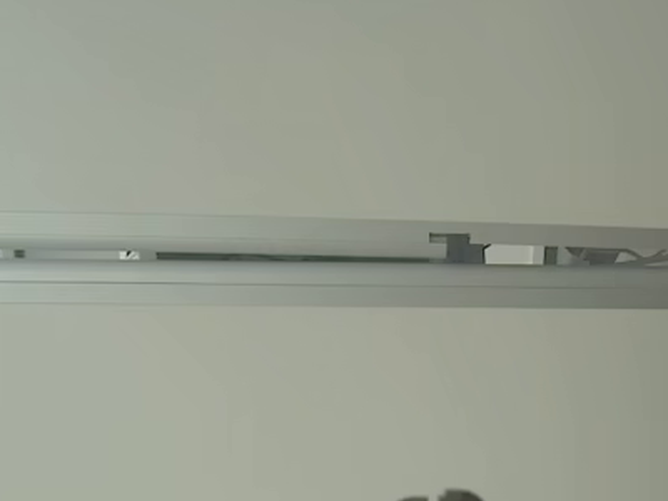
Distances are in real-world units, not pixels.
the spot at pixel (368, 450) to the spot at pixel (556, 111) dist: 32 centimeters
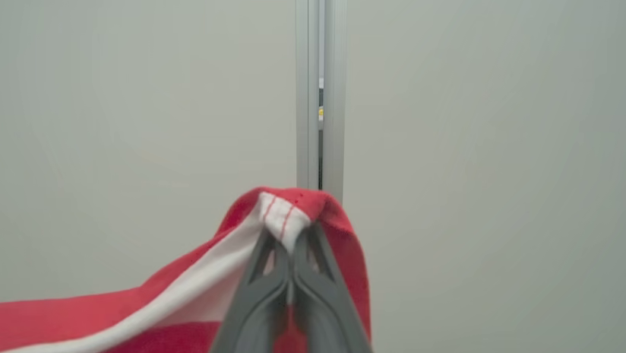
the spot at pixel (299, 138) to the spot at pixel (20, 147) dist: 46 centimeters
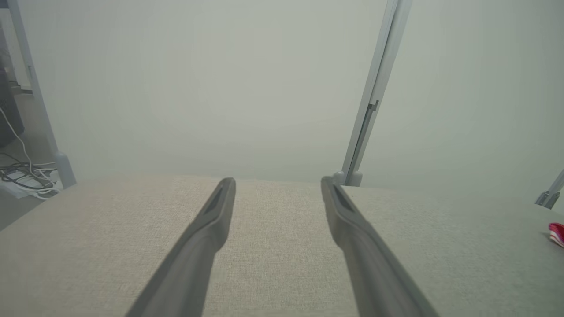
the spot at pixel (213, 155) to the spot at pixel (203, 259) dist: 66 centimeters
